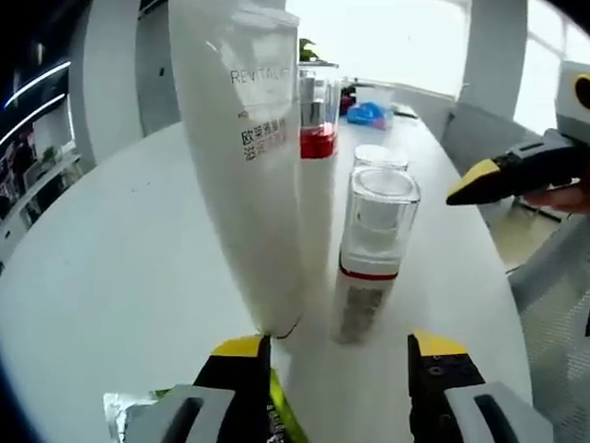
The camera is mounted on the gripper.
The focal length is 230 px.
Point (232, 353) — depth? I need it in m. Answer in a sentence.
It's about 0.084 metres away.

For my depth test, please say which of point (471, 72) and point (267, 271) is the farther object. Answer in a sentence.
That's point (471, 72).

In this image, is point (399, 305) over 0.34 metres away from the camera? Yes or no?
No

